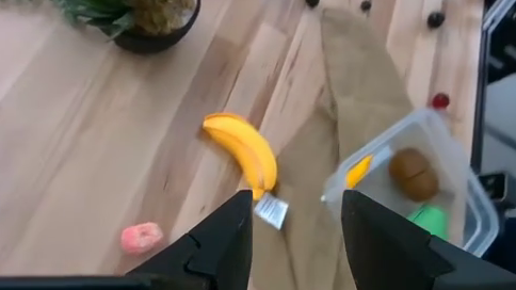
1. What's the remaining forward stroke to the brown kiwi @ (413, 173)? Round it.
11 inches
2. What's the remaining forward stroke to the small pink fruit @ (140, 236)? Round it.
6 inches
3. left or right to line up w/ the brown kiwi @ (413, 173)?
Right
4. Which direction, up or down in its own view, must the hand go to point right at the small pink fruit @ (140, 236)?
Down
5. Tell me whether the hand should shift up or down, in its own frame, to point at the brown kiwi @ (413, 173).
Down
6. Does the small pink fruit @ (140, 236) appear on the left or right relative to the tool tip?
Left
